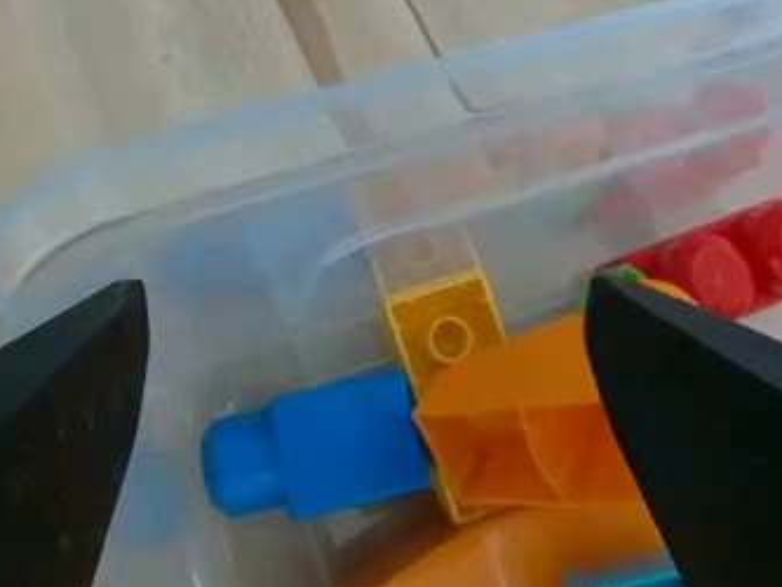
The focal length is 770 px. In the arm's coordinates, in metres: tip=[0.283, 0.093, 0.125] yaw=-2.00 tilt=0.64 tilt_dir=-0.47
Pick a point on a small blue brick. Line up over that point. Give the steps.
Small blue brick: pixel (320, 454)
Where the gripper would land: (333, 370)
Gap right in the image ~ -0.006 m
Gap up in the image ~ -0.024 m
Image right, in the arm's axes = (cos(yaw), sin(yaw)) = (cos(-2.00), sin(-2.00)) = (-0.416, -0.909)
Image up, in the arm's axes = (-sin(yaw), cos(yaw)) = (0.909, -0.416)
Move = gap right * image right + gap up * image up = -0.006 * (-0.416, -0.909) + (-0.024) * (0.909, -0.416) = (-0.019, 0.015) m
Goal = tip + move = (0.283, 0.093) + (-0.019, 0.015) = (0.264, 0.108) m
Distance to move = sqrt((-0.019)**2 + 0.015**2) = 0.024 m
Lined up before moving (within 0.02 m)? 0.024 >= 0.02, so no
